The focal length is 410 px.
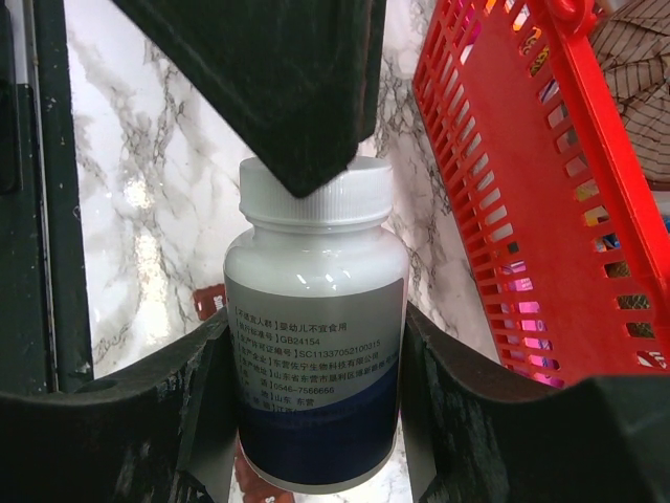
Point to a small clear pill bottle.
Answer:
(317,367)

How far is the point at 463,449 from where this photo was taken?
67mm

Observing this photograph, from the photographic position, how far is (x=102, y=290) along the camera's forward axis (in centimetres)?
36.6

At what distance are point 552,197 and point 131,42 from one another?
0.425m

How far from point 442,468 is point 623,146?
0.186 m

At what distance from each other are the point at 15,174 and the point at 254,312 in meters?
0.401

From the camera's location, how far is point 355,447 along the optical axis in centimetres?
10.7

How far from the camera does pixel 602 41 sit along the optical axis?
0.213 metres

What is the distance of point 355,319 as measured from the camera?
0.095 meters

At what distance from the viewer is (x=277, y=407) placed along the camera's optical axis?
0.102 meters

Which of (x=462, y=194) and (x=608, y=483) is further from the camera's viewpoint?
(x=462, y=194)

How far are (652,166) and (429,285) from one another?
0.228 metres

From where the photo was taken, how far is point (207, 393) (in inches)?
3.80

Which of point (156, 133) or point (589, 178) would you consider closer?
point (589, 178)

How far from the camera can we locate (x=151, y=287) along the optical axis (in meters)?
0.373

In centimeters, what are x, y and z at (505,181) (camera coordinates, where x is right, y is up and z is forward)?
(12.6, 5.4, 30.8)

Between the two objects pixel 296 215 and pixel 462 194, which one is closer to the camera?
pixel 296 215

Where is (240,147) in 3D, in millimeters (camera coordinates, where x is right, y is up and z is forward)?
(-98, 107, 412)
